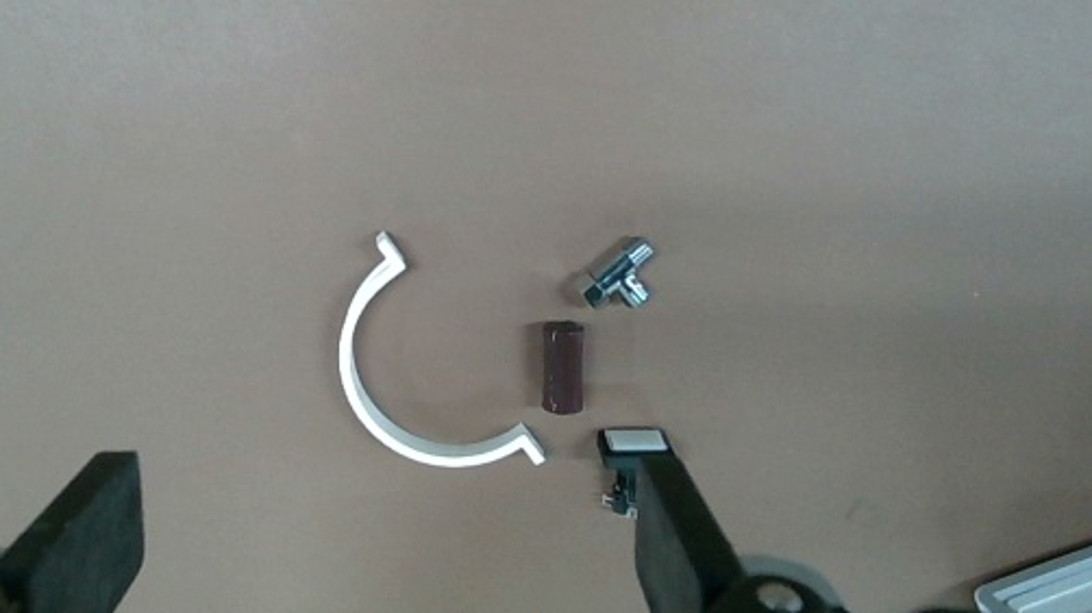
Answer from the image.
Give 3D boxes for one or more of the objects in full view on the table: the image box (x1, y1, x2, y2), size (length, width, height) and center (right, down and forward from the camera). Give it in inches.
1. metal pipe fitting: [576, 237, 655, 309]; [1.9, 1.8, 0.8]; [1.9, -1.1, 24.1] in
2. white curved plastic piece: [339, 230, 546, 467]; [7.8, 3.6, 0.8]; [-3.7, 2.1, 24.1] in

